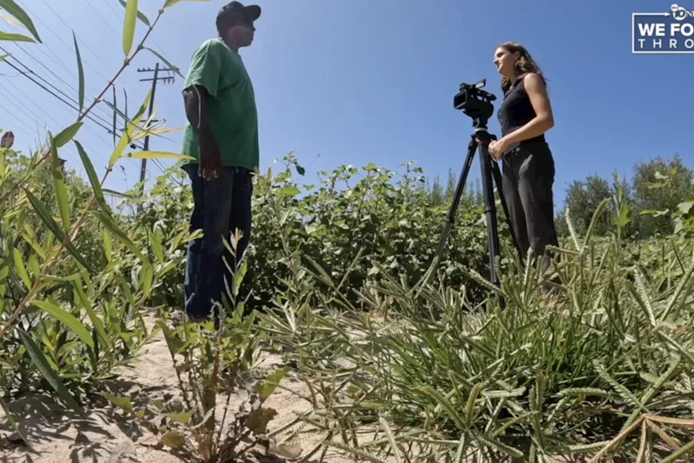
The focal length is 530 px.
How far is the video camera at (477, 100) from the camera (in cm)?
298.8
